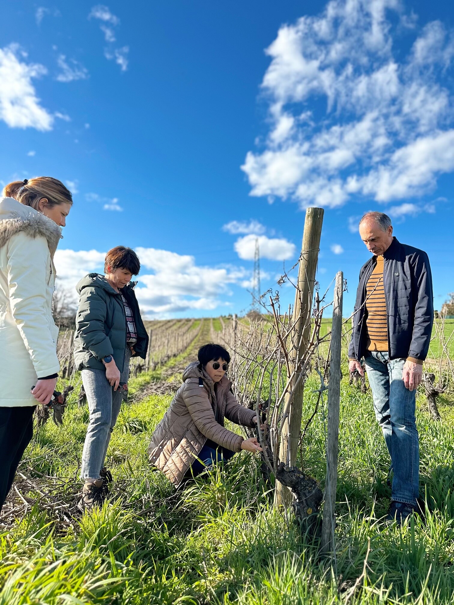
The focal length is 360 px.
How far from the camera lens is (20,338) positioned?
5.58ft

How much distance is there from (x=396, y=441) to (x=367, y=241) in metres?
1.44

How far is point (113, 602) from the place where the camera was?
148cm

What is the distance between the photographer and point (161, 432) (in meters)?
2.84

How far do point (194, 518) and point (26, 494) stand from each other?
4.37 ft

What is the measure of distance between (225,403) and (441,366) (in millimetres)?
6385

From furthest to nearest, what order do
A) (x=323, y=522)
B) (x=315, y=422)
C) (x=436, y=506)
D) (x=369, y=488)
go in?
(x=315, y=422)
(x=369, y=488)
(x=436, y=506)
(x=323, y=522)

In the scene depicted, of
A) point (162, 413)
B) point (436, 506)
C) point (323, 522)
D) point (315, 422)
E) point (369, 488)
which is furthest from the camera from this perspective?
point (162, 413)

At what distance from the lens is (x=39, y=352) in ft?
5.47

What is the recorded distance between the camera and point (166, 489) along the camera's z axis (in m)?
2.73

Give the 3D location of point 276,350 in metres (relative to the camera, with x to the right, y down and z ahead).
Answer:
(0.33, 0.32, 2.41)

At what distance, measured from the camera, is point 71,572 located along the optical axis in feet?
4.60

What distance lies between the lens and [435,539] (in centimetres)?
209

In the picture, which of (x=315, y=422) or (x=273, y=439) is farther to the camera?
(x=315, y=422)

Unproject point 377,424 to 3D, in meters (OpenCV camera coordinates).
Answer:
(1.60, 1.30, 3.86)

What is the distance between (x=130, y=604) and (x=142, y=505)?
1.06m

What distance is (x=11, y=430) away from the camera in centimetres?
165

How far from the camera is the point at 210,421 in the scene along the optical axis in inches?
100

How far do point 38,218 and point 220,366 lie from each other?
157cm

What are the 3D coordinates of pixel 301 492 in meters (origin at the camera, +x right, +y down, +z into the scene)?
(0.42, 1.07, 2.04)

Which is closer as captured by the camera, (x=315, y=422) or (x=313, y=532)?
(x=313, y=532)

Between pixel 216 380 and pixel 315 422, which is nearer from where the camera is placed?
pixel 216 380

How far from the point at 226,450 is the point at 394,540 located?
1248 millimetres
